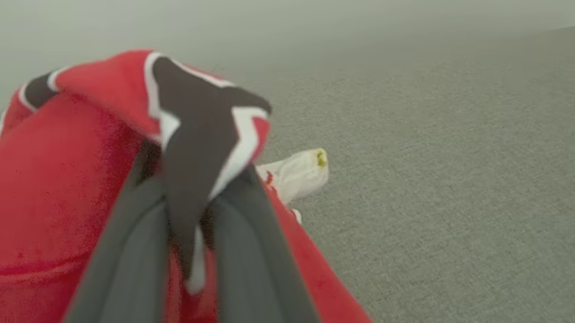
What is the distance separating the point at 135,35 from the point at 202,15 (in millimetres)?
86

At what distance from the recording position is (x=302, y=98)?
0.394 meters

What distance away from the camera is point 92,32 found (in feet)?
1.684

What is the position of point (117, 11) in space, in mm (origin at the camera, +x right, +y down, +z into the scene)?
(-189, -170, 505)

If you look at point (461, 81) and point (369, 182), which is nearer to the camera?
point (369, 182)

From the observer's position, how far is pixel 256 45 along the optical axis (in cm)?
62.4

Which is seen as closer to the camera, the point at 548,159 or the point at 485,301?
the point at 485,301

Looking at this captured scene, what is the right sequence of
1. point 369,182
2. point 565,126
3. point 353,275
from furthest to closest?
point 565,126 > point 369,182 > point 353,275

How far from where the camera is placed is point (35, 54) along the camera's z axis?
0.499 m

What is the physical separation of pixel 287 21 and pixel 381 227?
0.383m

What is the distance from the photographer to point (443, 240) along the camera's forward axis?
12.23 inches

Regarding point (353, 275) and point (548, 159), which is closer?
point (353, 275)

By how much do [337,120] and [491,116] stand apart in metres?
0.117

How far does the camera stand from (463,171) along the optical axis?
35.7 centimetres

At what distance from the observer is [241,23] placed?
594 millimetres

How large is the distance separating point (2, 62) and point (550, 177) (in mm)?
523

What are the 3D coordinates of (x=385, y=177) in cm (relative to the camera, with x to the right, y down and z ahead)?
(6.1, 0.9, 34.2)

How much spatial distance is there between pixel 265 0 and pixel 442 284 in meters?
0.407

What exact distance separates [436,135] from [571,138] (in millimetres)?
99

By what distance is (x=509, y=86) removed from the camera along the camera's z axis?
0.439 meters

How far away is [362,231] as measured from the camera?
0.304 metres

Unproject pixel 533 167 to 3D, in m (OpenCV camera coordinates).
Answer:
(0.160, 0.002, 0.370)

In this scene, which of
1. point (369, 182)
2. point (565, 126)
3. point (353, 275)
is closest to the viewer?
point (353, 275)
